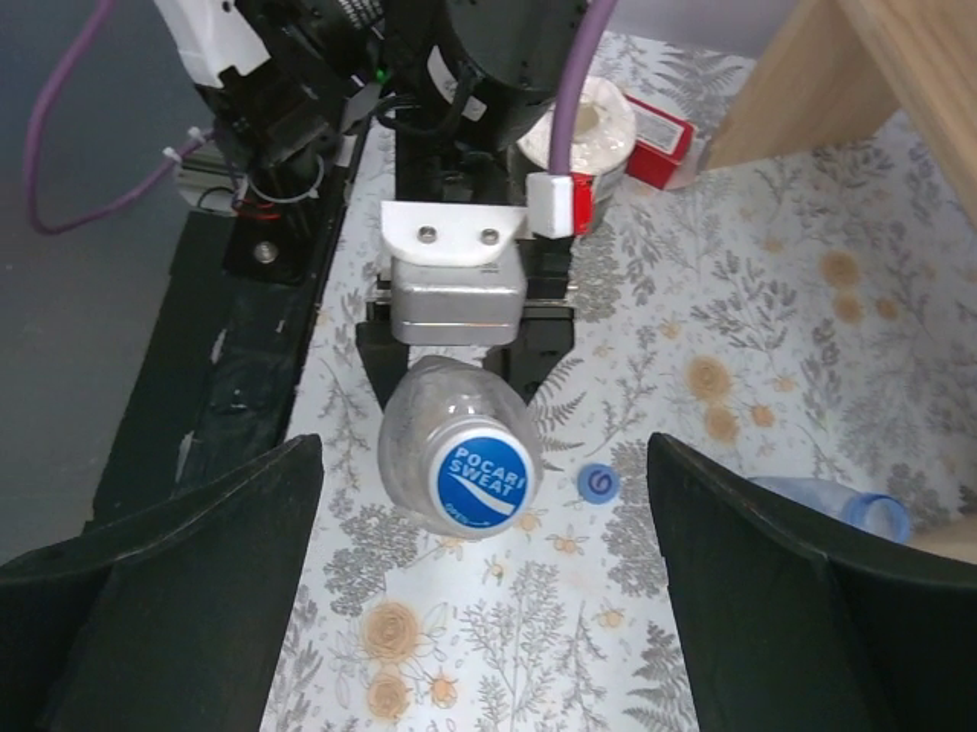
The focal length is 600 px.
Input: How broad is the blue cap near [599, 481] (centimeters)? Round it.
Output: 3
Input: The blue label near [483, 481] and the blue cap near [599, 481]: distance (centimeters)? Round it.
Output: 33
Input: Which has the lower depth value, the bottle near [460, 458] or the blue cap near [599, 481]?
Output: bottle
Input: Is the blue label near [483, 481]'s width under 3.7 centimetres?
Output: Yes.
